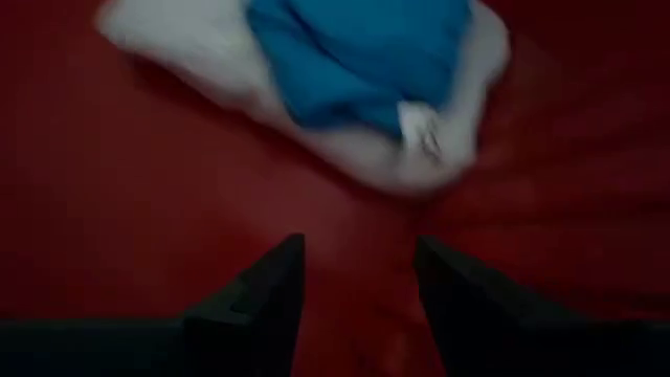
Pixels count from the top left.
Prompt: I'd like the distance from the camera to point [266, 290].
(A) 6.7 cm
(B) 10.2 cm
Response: A

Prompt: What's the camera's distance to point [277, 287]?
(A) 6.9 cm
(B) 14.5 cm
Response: A

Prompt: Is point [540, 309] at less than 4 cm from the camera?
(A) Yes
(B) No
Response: B

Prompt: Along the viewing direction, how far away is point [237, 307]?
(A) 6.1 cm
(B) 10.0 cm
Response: A

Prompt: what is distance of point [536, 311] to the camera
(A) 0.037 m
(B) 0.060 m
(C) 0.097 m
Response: B

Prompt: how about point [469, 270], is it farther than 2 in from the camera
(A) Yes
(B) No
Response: A

